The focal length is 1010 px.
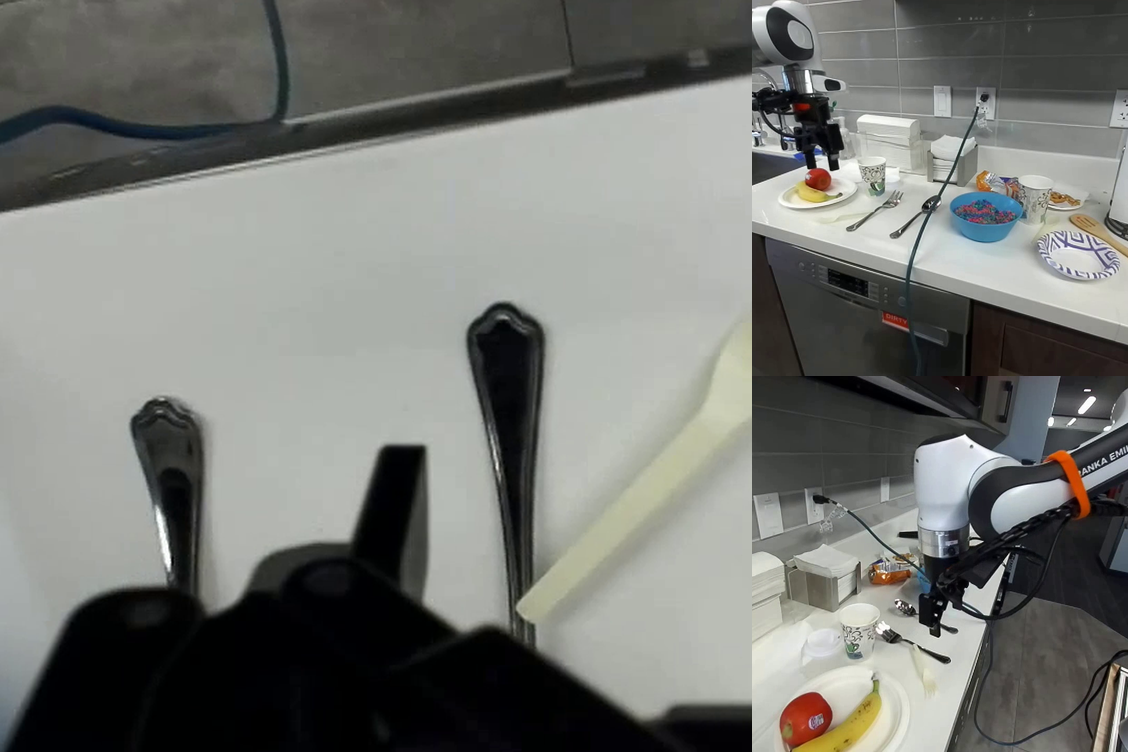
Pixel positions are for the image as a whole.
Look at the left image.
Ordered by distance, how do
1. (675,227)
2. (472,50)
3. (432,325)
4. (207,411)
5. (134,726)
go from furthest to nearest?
(472,50)
(207,411)
(432,325)
(675,227)
(134,726)

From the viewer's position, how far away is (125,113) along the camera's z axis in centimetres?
129.4

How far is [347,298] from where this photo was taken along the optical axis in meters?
0.325

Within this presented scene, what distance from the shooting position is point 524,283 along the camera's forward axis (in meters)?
0.309

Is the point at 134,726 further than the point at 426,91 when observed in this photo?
No

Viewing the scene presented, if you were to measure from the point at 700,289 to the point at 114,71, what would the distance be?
112.1cm

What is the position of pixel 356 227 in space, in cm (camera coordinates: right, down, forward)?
(-0.5, -4.6, 31.8)

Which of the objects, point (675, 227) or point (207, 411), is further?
point (207, 411)

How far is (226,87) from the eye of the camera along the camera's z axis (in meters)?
1.246

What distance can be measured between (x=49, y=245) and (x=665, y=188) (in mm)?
199

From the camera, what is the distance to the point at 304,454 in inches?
13.51

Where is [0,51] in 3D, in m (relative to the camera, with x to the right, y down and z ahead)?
(-0.452, -0.396, 1.317)

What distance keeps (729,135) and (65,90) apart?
116.7 cm

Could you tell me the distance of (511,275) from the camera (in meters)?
0.309

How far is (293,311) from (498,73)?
0.899 metres

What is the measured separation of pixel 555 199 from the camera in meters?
0.299

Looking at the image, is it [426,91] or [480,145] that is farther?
[426,91]

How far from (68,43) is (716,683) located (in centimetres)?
118.7

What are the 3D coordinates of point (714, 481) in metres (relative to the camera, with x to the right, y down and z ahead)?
(0.106, 0.034, 0.308)

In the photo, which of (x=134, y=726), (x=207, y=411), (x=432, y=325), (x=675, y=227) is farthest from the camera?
(x=207, y=411)

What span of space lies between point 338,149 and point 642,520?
0.151m

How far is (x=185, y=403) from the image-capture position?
35.0 centimetres

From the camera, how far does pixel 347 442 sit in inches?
13.30
